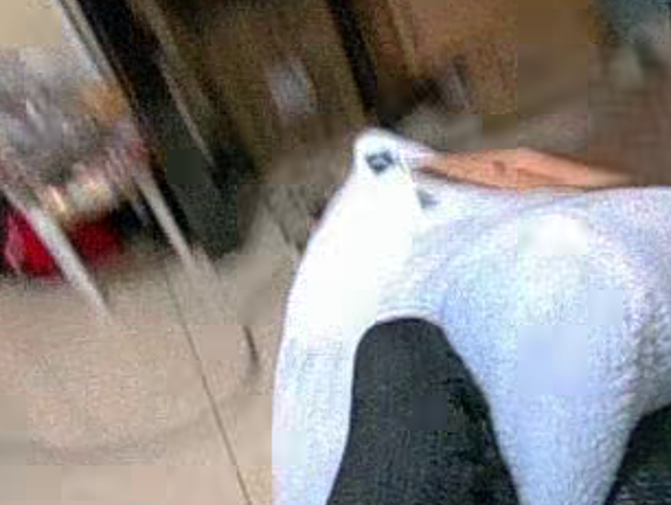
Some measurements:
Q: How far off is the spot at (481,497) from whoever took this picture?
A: 0.061 metres
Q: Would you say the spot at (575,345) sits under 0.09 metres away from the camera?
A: yes
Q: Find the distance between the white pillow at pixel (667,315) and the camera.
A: 0.065 metres
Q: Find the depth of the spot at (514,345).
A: 0.071 metres
